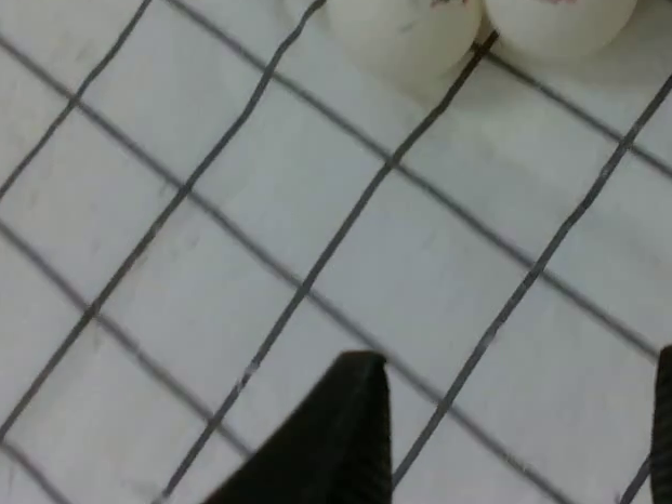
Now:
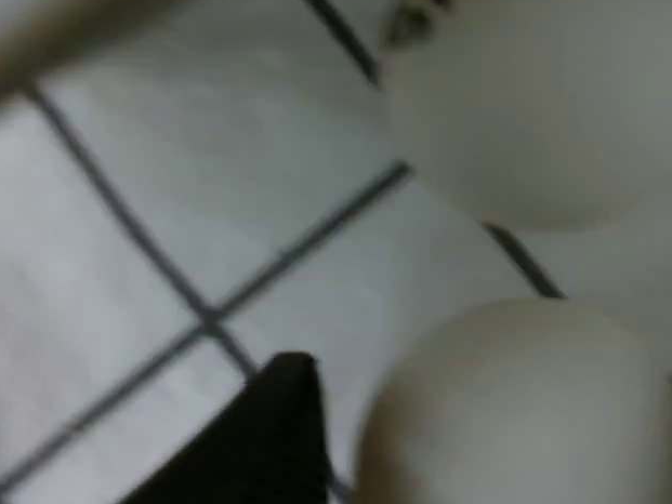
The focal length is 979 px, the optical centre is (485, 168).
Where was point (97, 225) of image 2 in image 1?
out of view
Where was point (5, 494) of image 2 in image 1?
out of view
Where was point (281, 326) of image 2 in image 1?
out of view
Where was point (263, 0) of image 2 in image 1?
out of view
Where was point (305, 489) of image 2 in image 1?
on the gripper
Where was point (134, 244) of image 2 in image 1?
out of view
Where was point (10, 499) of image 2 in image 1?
out of view
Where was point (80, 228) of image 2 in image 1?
out of view
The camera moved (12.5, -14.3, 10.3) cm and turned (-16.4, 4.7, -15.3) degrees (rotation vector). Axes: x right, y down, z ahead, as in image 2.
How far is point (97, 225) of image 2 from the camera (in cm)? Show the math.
Match in image 1: out of view, so can't triangulate
Estimated depth: about 13.9 cm
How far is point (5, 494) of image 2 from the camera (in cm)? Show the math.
Match in image 1: out of view, so can't triangulate
Estimated depth: about 13.9 cm
